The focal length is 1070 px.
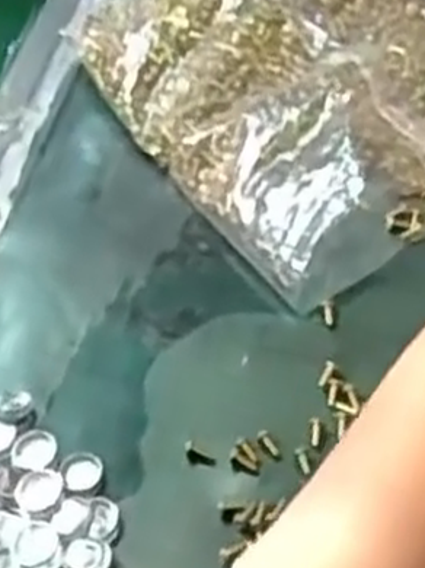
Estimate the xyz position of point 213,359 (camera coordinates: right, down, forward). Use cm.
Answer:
(0.1, 3.4, 49.6)

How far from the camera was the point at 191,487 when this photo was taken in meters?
0.457

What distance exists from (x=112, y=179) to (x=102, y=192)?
0.011m

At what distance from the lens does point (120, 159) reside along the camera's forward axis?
22.90 inches

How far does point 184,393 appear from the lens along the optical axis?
483 millimetres

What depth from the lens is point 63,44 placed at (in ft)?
2.062

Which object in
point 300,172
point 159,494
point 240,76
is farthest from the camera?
point 240,76

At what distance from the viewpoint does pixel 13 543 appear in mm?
435

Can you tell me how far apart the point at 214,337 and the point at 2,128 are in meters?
0.178

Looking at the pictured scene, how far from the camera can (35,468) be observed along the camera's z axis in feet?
1.491

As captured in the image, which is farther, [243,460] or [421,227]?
[421,227]

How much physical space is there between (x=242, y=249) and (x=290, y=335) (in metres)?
0.054

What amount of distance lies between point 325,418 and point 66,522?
0.116 meters

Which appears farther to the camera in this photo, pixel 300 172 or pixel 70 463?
pixel 300 172

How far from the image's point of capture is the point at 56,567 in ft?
1.412

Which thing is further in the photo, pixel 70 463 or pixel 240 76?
pixel 240 76

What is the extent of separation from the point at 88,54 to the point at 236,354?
0.705 ft

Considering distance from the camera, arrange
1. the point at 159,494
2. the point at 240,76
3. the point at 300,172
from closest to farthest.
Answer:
the point at 159,494 → the point at 300,172 → the point at 240,76

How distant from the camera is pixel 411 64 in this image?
0.592 metres

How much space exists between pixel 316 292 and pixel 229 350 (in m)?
0.051

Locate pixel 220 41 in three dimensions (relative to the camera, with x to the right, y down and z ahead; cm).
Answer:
(0.4, -13.4, 58.8)

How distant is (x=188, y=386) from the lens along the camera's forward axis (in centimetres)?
48.7

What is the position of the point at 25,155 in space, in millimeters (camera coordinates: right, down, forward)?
(-98, -68, 571)
